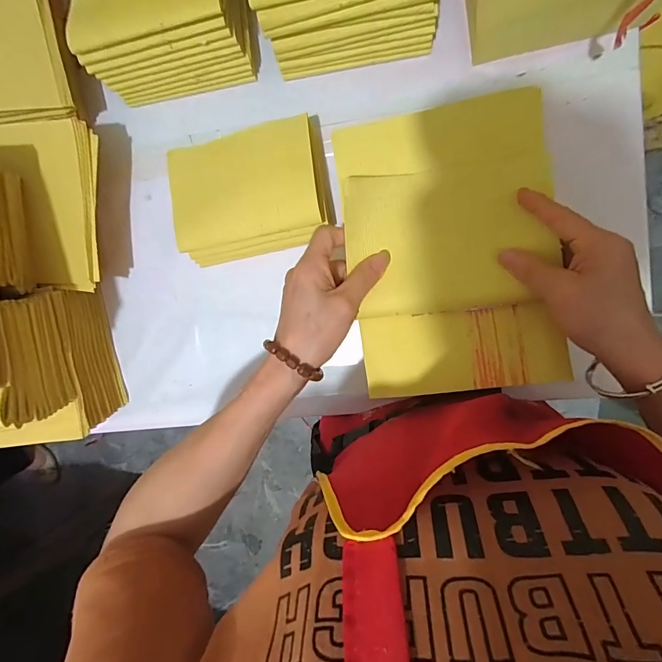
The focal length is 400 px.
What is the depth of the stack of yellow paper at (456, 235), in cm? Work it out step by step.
Endpoints: (434, 107), (472, 390)
Physical size ~ 22.6 cm
Size in pixels = sqrt((472 - 434)**2 + (390 - 107)**2) = 286 px
Distance from the camera = focal length * physical size / size in pixels = 400 * 22.6 / 286 = 31.6 cm
